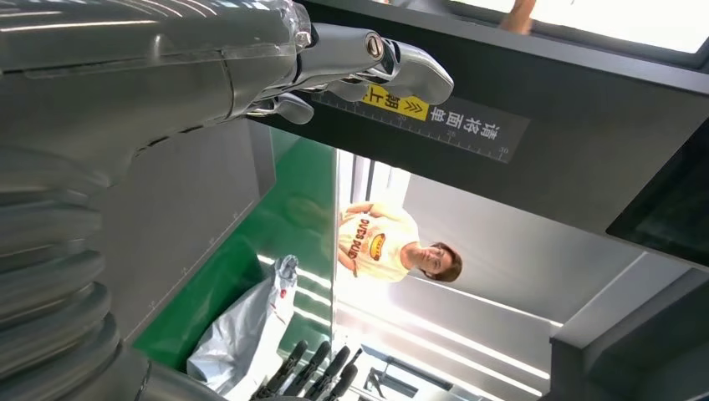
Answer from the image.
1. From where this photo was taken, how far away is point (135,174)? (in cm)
29.6
